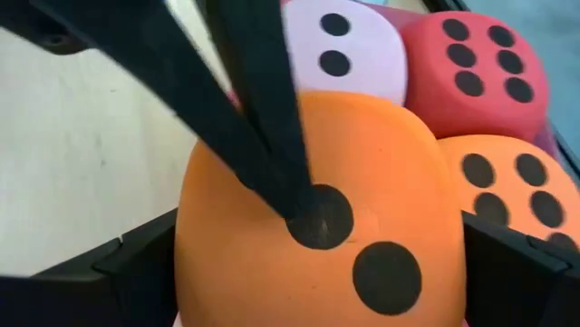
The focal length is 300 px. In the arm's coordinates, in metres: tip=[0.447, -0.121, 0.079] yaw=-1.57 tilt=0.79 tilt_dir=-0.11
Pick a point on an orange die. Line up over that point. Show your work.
Orange die: at (362, 173)
Going straight down, the gripper lands at: (317, 212)
Offset right in the picture ≈ 0.005 m
Offset up in the picture ≈ 0.002 m
Picture right, in the arm's axes = (cos(yaw), sin(yaw)) = (cos(-1.57), sin(-1.57)) = (0.001, -1.000)
Picture up, in the arm's axes = (-sin(yaw), cos(yaw)) = (1.000, 0.001)
Move = offset right × picture right + offset up × picture up = 0.005 × (0.001, -1.000) + 0.002 × (1.000, 0.001) = (0.002, -0.005) m
Goal = tip + move = (0.447, -0.121) + (0.002, -0.005) = (0.449, -0.126) m
Length of the move = √(0.002² + (-0.005)²) = 0.005 m
Lined up already (within 0.02 m)? 0.005 < 0.02, so yes
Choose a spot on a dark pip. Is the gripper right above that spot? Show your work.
Dark pip: at (331, 226)
Going straight down, the gripper lands at: (317, 212)
Offset right in the picture ≈ -0.003 m
Offset up in the picture ≈ -0.011 m
Picture right, in the arm's axes = (cos(yaw), sin(yaw)) = (cos(-1.57), sin(-1.57)) = (0.001, -1.000)
Picture up, in the arm's axes = (-sin(yaw), cos(yaw)) = (1.000, 0.001)
Move = offset right × picture right + offset up × picture up = -0.003 × (0.001, -1.000) + (-0.011) × (1.000, 0.001) = (-0.011, 0.003) m
Goal = tip + move = (0.447, -0.121) + (-0.011, 0.003) = (0.436, -0.118) m
Length of the move = √((-0.011)² + 0.003²) = 0.011 m
Lined up (within 0.02 m)? 0.011 < 0.02, so yes
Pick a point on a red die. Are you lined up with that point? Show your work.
Red die: at (476, 67)
Going straight down, the gripper lands at: (317, 212)
Offset right in the picture ≈ 0.094 m
Offset up in the picture ≈ 0.086 m
Picture right, in the arm's axes = (cos(yaw), sin(yaw)) = (cos(-1.57), sin(-1.57)) = (0.001, -1.000)
Picture up, in the arm's axes = (-sin(yaw), cos(yaw)) = (1.000, 0.001)
Move = offset right × picture right + offset up × picture up = 0.094 × (0.001, -1.000) + 0.086 × (1.000, 0.001) = (0.086, -0.094) m
Goal = tip + move = (0.447, -0.121) + (0.086, -0.094) = (0.533, -0.215) m
Length of the move = √(0.086² + (-0.094)²) = 0.127 m
Lined up (within 0.02 m)? 0.127 ≥ 0.02, so no
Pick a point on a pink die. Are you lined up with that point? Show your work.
Pink die: at (340, 50)
Going straight down, the gripper lands at: (317, 212)
Offset right in the picture ≈ 0.015 m
Offset up in the picture ≈ 0.084 m
Picture right, in the arm's axes = (cos(yaw), sin(yaw)) = (cos(-1.57), sin(-1.57)) = (0.001, -1.000)
Picture up, in the arm's axes = (-sin(yaw), cos(yaw)) = (1.000, 0.001)
Move = offset right × picture right + offset up × picture up = 0.015 × (0.001, -1.000) + 0.084 × (1.000, 0.001) = (0.084, -0.015) m
Goal = tip + move = (0.447, -0.121) + (0.084, -0.015) = (0.531, -0.136) m
Length of the move = √(0.084² + (-0.015)²) = 0.085 m
Lined up (within 0.02 m)? 0.085 ≥ 0.02, so no
